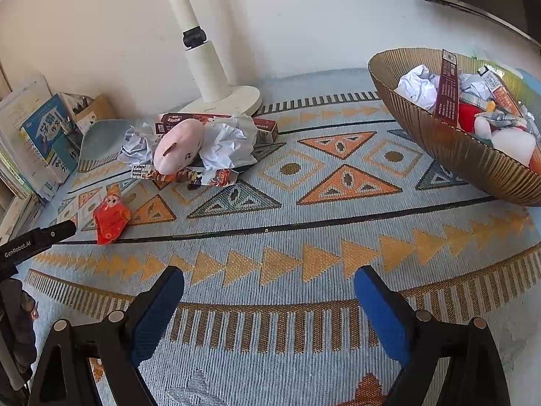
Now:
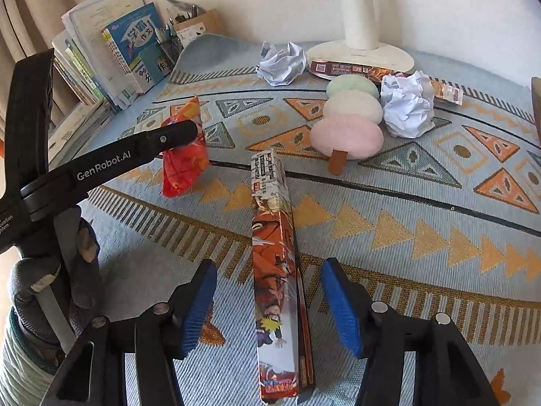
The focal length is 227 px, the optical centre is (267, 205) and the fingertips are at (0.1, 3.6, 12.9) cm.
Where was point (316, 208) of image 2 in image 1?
[155, 263]
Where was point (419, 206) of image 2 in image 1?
[233, 239]
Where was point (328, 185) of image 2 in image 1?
[164, 241]
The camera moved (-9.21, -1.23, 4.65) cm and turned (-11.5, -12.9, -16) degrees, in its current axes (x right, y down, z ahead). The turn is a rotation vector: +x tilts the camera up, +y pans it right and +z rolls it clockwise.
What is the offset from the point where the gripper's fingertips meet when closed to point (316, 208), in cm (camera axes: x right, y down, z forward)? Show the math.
In image 1: (155, 263)
Lens distortion: too large to triangulate
Estimated depth ~ 15.0 cm
Right of the camera = (x - centre x) * depth / focal length = (316 - 267) * 15.0 / 227 = 3.2 cm
Down from the camera = (y - centre y) * depth / focal length = (208 - 205) * 15.0 / 227 = 0.2 cm
From the fingertips = (right, down, depth) - fingertips = (3.2, 0.2, 15.0) - (0.1, 3.6, 12.9) = (3.1, -3.4, 2.1) cm
If I closed now, would that point be between the fingertips? no
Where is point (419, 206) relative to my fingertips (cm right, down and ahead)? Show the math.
In image 1: (233, 239)
Lens distortion: too large to triangulate
Estimated depth ~ 12.8 cm
Right of the camera ~ 10.3 cm
Down from the camera ~ 0.1 cm
From the fingertips = (right, down, depth) - fingertips = (10.3, 0.1, 12.8) - (0.1, 3.6, 12.9) = (10.2, -3.5, -0.1) cm
If I closed now, would that point be between the fingertips? no
